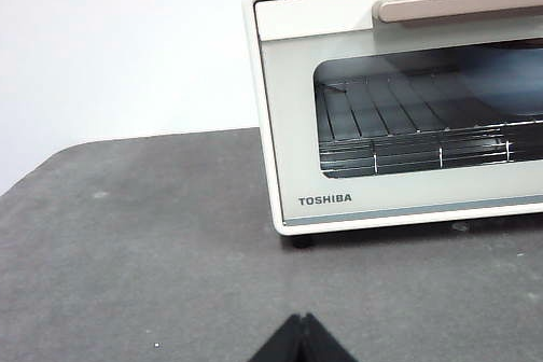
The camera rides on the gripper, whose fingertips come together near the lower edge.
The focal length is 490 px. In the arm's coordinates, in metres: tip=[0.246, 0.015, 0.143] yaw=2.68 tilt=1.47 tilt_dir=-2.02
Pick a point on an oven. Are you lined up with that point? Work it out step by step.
Oven: at (304, 16)
Where the gripper would land if lowered straight down: below the image
Gap right in the image ≈ 0.005 m
Gap up in the image ≈ 0.248 m
Image right, in the arm's axes = (cos(yaw), sin(yaw)) = (cos(2.68), sin(2.68)) = (-0.895, 0.445)
Image up, in the arm's axes = (-sin(yaw), cos(yaw)) = (-0.445, -0.895)
Move = gap right × image right + gap up × image up = 0.005 × (-0.895, 0.445) + 0.248 × (-0.445, -0.895) = (-0.115, -0.220) m
Target = tip + move = (0.246, 0.015) + (-0.115, -0.220) = (0.131, -0.205) m
Length of the move = √((-0.115)² + (-0.220)²) = 0.248 m
Lined up (within 0.02 m)? 0.248 ≥ 0.02, so no
